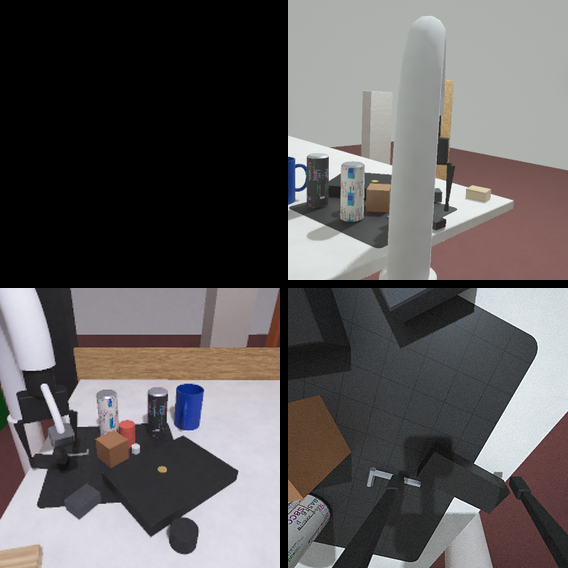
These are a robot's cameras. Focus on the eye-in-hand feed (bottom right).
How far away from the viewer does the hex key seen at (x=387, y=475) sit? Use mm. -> Approx. 163 mm
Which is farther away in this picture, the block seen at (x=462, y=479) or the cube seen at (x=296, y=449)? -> The block
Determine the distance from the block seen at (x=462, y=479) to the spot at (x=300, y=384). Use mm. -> Approx. 157 mm
